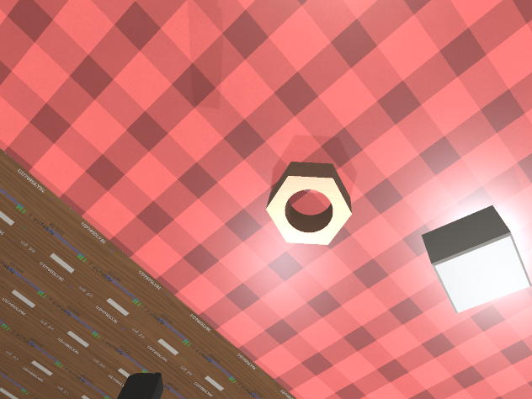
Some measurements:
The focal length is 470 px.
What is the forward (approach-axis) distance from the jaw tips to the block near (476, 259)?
Looks like 47 mm.
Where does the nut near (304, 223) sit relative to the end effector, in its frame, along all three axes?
18 mm left, 16 mm up and 64 mm forward to get there.
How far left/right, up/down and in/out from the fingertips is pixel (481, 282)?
44 mm right, 1 mm up and 47 mm forward from the fingertips.
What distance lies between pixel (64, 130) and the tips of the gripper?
135 mm from the fingertips.
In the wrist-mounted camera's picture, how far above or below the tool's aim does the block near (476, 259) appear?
Moving 10 mm up aligns it.
